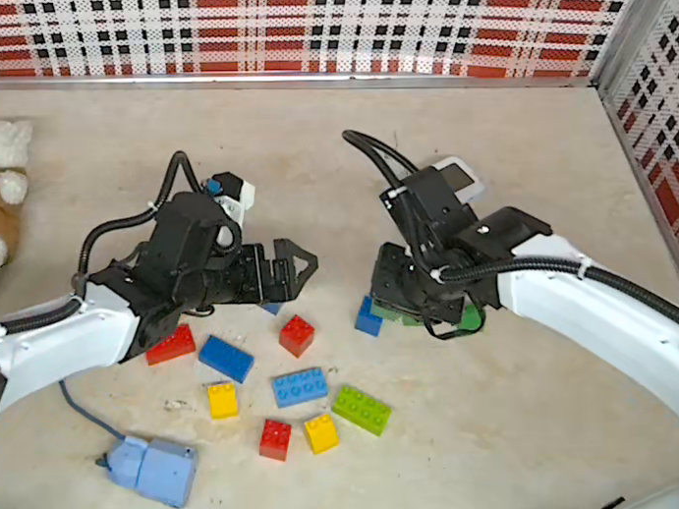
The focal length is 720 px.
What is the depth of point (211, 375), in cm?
90.8
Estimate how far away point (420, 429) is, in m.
0.867
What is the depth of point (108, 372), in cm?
91.2
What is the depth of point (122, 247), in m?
0.717
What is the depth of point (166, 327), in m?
0.682
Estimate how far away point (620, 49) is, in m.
1.190
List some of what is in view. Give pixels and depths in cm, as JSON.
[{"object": "yellow square lego brick", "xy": [223, 399], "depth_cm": 87.2}, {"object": "red square lego brick", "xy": [276, 438], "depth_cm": 82.4}, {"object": "red small lego brick", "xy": [296, 334], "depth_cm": 90.5}, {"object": "yellow small lego brick", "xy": [320, 431], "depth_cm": 85.2}]
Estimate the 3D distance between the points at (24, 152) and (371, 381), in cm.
57.3
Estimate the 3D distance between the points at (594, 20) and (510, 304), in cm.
77.2
